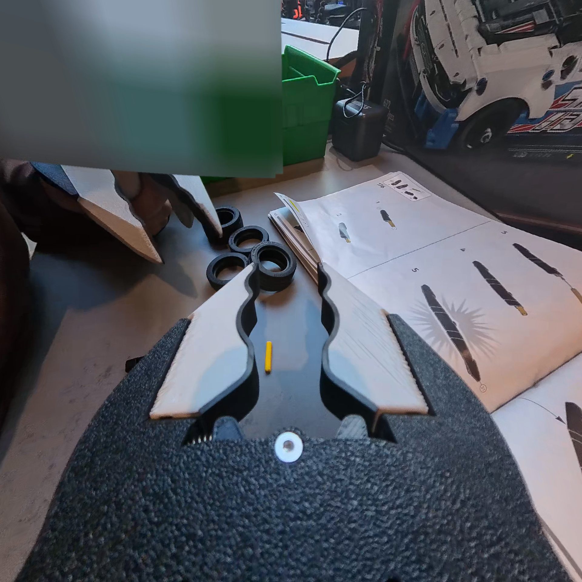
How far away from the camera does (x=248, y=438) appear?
15.8cm

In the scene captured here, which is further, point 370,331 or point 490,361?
point 490,361

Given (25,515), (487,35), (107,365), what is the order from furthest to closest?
1. (487,35)
2. (107,365)
3. (25,515)

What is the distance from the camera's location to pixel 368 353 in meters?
0.079

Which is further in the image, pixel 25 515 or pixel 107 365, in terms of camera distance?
pixel 107 365

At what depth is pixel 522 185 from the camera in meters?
0.240

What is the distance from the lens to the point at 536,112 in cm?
21.4

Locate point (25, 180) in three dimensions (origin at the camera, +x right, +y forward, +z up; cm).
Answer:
(-25.8, 23.7, 10.8)

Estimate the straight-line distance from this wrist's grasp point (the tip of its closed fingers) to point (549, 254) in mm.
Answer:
217

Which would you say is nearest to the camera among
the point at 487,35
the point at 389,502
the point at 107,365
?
the point at 389,502

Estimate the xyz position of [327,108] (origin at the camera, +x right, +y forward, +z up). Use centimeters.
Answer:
(4.8, 32.2, 24.1)

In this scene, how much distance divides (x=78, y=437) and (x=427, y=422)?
215 mm

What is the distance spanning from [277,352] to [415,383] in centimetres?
13.2

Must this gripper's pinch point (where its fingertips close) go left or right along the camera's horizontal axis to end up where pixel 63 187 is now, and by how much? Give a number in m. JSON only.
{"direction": "left", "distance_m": 0.142}

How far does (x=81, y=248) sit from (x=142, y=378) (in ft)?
0.992

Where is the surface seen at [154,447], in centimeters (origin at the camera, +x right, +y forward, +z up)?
(-3.1, 5.5, -3.5)

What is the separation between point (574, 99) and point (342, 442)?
31.0 centimetres

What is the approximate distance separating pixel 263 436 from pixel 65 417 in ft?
0.465

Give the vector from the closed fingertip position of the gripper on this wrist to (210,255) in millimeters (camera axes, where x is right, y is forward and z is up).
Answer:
(-86, 110, 24)

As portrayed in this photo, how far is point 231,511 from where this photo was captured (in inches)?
1.68

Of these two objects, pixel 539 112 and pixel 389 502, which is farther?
pixel 539 112

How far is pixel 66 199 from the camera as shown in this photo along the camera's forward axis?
21.1 cm

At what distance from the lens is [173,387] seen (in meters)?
0.068

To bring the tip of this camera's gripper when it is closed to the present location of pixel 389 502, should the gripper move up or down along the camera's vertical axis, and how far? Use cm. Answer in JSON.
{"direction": "down", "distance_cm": 5.2}

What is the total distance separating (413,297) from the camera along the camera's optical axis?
7.11 inches

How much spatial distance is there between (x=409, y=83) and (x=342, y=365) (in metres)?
0.411

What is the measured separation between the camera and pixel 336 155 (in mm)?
384
